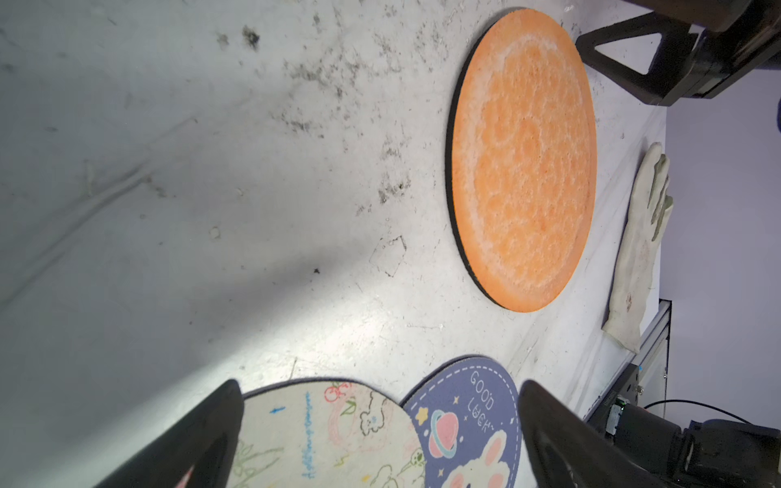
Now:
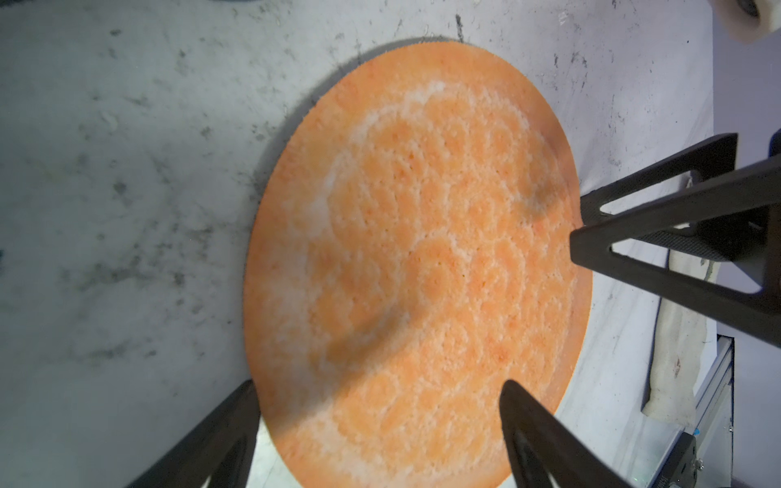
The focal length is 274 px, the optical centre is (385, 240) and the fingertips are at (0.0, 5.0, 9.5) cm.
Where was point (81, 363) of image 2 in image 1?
[287, 125]
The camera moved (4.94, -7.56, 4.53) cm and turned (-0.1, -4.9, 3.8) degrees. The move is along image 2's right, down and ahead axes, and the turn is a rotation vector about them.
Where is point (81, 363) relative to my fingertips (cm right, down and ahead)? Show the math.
Match in image 1: (287, 125)
Lens distortion: small, but non-square pixels can throw off triangulation
Depth: about 7.5 cm
Right of the camera: about -8.4 cm
Down from the camera: about 3.2 cm
From the fingertips = (right, down, depth) - fingertips = (-8.4, 3.2, 7.5) - (0.0, 5.0, 9.5) = (-8.4, -1.8, -2.0) cm
Would closing now pinch that exact spot? no
